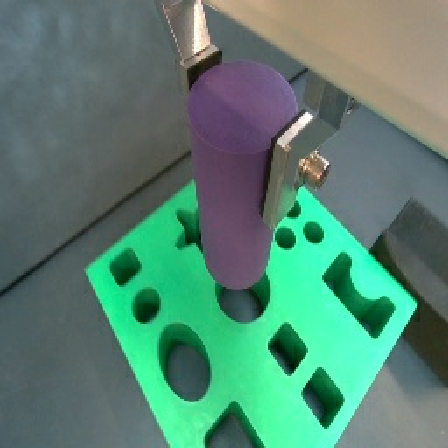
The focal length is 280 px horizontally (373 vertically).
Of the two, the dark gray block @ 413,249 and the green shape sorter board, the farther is the dark gray block.
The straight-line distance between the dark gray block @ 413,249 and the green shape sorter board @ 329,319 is 16.4 centimeters.
